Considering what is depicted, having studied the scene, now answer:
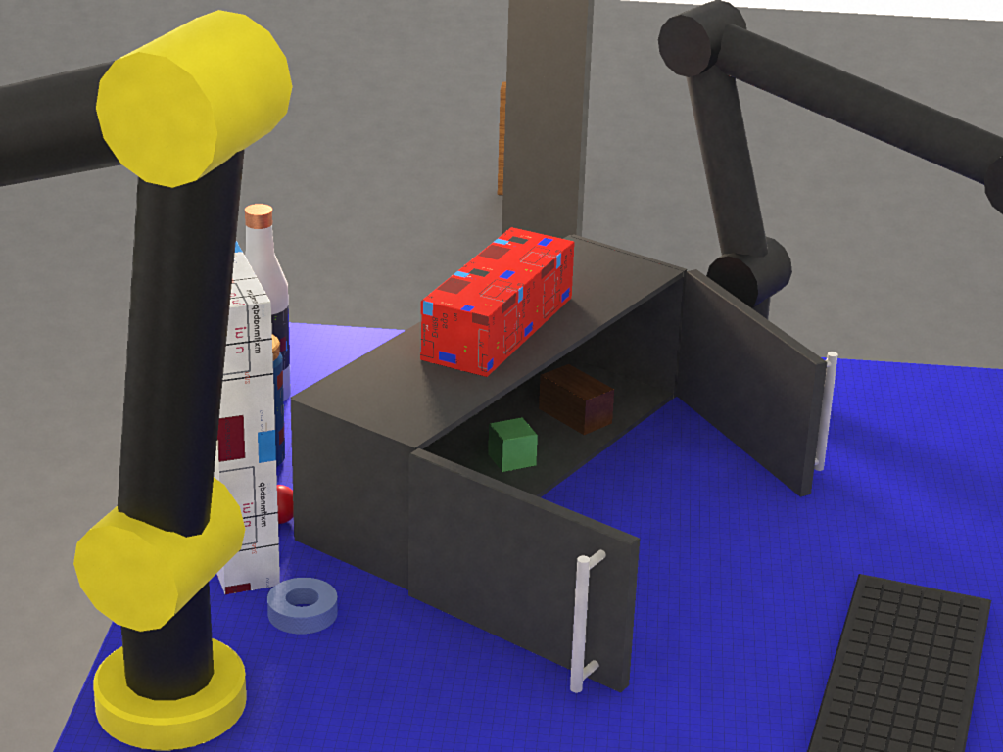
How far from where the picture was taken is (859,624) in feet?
5.99

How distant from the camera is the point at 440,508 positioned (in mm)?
1797

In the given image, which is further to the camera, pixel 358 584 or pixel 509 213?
pixel 509 213

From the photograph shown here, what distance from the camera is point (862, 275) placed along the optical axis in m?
4.62

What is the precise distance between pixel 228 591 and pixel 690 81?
76.4 cm

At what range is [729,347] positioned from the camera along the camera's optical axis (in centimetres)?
211.8

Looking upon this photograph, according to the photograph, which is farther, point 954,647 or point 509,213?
point 509,213

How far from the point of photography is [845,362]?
233.4 cm

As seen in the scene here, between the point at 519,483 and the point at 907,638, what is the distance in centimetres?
45.8

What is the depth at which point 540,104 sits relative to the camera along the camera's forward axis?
357.1 cm

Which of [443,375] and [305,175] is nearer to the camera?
[443,375]

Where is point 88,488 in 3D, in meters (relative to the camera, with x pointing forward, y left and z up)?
(3.671, 0.789, -0.214)

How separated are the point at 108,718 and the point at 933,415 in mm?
1041

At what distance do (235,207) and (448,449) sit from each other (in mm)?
701

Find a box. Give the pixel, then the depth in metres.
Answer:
[496, 302], 1.927 metres

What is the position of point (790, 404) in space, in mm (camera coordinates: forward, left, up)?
(2032, -306, -31)

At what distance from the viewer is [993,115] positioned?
18.435ft

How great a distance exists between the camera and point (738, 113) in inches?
84.21
